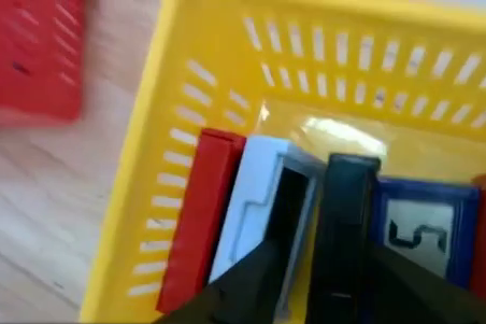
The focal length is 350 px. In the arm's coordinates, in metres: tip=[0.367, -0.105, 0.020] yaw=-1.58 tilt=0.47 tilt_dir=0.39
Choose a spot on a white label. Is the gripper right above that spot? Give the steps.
White label: at (424, 237)
Spot straight below the gripper: (322, 254)
Error right in the image ≈ 0.030 m
Error up in the image ≈ 0.006 m
Image right, in the arm's axes = (cos(yaw), sin(yaw)) = (cos(-1.58), sin(-1.58)) = (-0.009, -1.000)
Image up, in the arm's axes = (-sin(yaw), cos(yaw)) = (1.000, -0.009)
Move = error right × image right + error up × image up = 0.030 × (-0.009, -1.000) + 0.006 × (1.000, -0.009) = (0.006, -0.030) m
New position = tip + move = (0.367, -0.105) + (0.006, -0.030) = (0.373, -0.135) m
Length of the move = √(0.006² + (-0.030)²) = 0.031 m
Lined up (within 0.02 m)? 0.031 ≥ 0.02, so no
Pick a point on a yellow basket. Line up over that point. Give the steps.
Yellow basket: at (202, 65)
Spot straight below the gripper: (322, 254)
Error right in the image ≈ -0.037 m
Error up in the image ≈ 0.060 m
Image right, in the arm's axes = (cos(yaw), sin(yaw)) = (cos(-1.58), sin(-1.58)) = (-0.009, -1.000)
Image up, in the arm's axes = (-sin(yaw), cos(yaw)) = (1.000, -0.009)
Move = error right × image right + error up × image up = -0.037 × (-0.009, -1.000) + 0.060 × (1.000, -0.009) = (0.060, 0.036) m
New position = tip + move = (0.367, -0.105) + (0.060, 0.036) = (0.427, -0.069) m
Length of the move = √(0.060² + 0.036²) = 0.070 m
Already lined up (within 0.02 m)? 0.070 ≥ 0.02, so no
